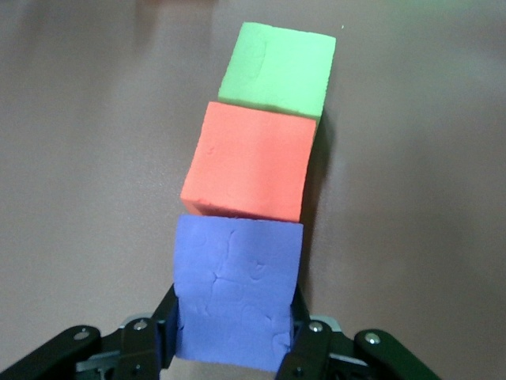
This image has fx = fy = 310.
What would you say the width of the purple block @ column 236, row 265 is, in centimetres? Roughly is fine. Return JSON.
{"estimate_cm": 5}
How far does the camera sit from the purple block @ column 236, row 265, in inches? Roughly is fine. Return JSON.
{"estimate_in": 5}
